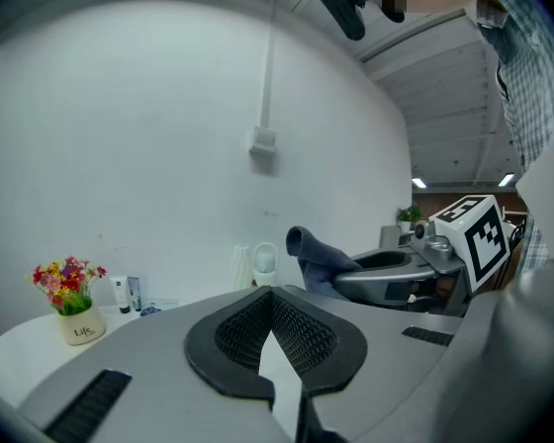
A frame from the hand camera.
Query: In this picture, how far from the camera is pixel (173, 236) in inches? Roughly is fine. Number only.
Result: 16
Query: I want the one farther from the camera, pixel (306, 162) or pixel (143, 266).
Result: pixel (306, 162)
Query: Compute the depth difference, pixel (182, 226) minus pixel (297, 332). (in inches) Roughly is fine. Number only.
Result: 14
Query: Calculate the distance from pixel (171, 119) to pixel (173, 236). (in inches) Roughly is fine. Number only.
Result: 15
Query: Depth estimate for pixel (171, 119), please. (in inches) Roughly is fine. Number only.
Result: 14
Query: Can you measure pixel (182, 226) to pixel (297, 332) in inches? Roughly is fine. Number only.
Result: 18
Query: What is the depth value of pixel (137, 248) in inches? Roughly is fine. Number only.
Result: 14
